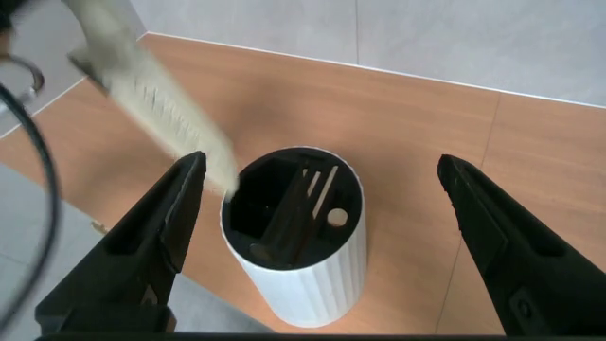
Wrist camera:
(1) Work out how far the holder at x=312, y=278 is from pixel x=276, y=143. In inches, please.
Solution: 16.0 inches
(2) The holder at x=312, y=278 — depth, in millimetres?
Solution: 301 millimetres
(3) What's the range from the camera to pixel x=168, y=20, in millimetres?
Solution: 971 millimetres
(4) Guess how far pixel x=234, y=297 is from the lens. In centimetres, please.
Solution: 47.0 centimetres
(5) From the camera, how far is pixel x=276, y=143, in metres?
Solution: 0.668 metres
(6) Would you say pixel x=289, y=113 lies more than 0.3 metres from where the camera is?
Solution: Yes
